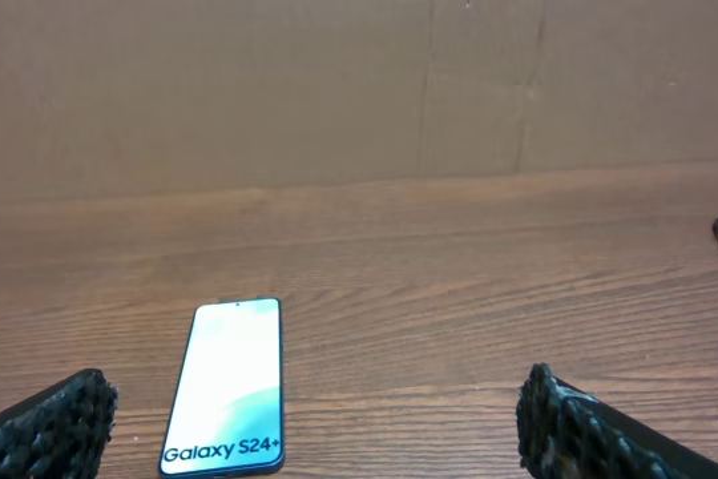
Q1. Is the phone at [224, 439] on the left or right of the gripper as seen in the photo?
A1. left

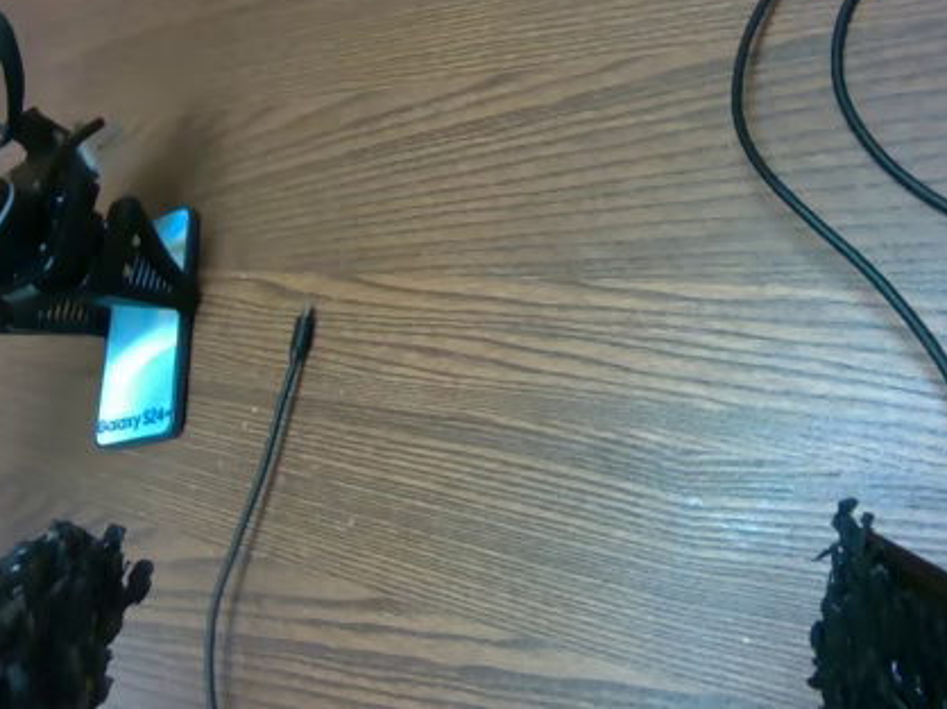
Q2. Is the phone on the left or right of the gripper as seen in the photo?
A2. left

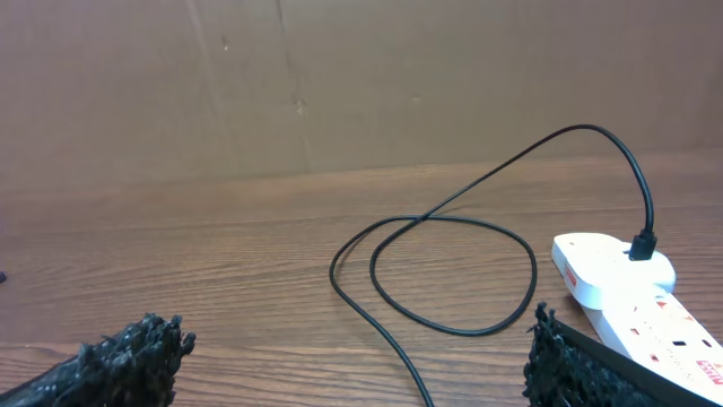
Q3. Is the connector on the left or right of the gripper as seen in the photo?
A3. right

